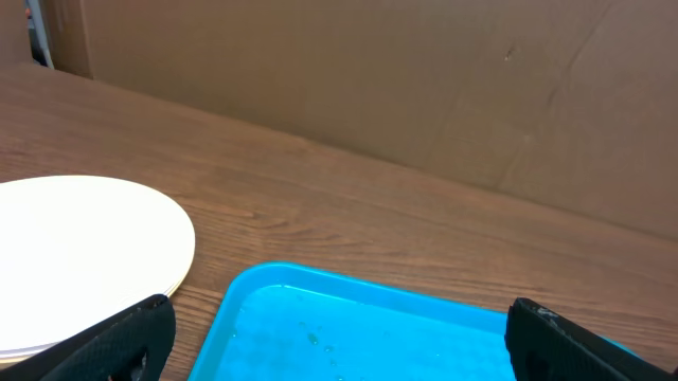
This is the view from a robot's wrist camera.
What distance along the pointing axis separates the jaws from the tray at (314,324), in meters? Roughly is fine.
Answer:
0.14
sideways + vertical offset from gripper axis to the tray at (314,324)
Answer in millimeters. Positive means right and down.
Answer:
-22, 151
